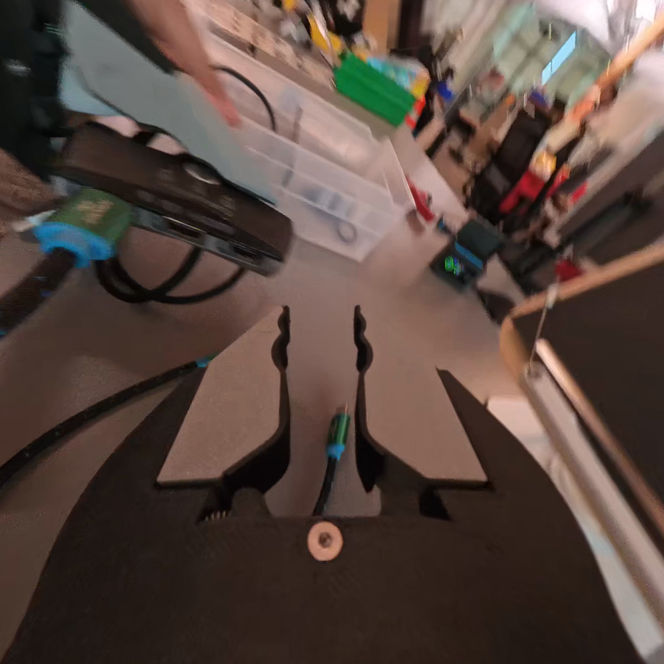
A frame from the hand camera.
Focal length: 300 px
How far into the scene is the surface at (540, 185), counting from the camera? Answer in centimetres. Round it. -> About 220 cm from the camera.
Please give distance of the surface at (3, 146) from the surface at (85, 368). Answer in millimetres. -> approx 122 mm
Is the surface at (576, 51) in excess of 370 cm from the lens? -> Yes.
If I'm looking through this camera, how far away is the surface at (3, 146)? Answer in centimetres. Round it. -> That's 14 cm.
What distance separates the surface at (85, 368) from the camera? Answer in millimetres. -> Roughly 186 mm from the viewpoint.
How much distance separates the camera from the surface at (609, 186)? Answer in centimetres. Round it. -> It's roughly 68 cm from the lens.
